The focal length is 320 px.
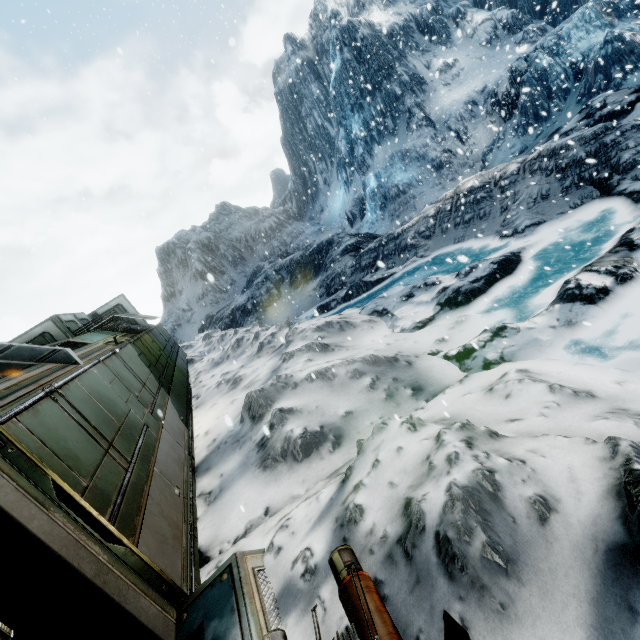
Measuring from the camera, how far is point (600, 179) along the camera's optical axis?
8836 millimetres

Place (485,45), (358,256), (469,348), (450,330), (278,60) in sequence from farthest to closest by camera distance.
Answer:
1. (278,60)
2. (485,45)
3. (358,256)
4. (450,330)
5. (469,348)

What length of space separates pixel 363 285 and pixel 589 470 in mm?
11659

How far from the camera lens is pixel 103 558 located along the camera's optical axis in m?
3.04

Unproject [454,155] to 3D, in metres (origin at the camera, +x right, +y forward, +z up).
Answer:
(9.89, 23.53, 12.10)

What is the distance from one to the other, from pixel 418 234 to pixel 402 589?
46.0ft

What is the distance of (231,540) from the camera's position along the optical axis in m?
4.29

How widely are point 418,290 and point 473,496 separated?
8039mm

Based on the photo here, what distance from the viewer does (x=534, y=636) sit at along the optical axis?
201 centimetres

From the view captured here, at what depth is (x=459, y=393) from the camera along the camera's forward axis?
5.09 m

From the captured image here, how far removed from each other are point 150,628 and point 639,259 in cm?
882

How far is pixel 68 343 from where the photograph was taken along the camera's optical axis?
9.70 m

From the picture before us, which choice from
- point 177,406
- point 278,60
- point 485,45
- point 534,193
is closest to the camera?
point 177,406

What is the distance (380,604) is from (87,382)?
495 centimetres

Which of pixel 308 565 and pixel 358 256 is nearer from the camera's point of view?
pixel 308 565

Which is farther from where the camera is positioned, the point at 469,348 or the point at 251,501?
the point at 469,348

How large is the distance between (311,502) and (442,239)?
39.9 feet

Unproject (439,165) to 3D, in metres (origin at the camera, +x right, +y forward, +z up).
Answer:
(8.47, 22.69, 10.95)

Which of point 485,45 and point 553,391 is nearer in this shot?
point 553,391

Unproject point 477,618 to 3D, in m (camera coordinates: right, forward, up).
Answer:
(1.06, 2.16, -2.02)

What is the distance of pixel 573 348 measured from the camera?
16.9 ft

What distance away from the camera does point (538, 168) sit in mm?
10953

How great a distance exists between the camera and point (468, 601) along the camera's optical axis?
7.34ft
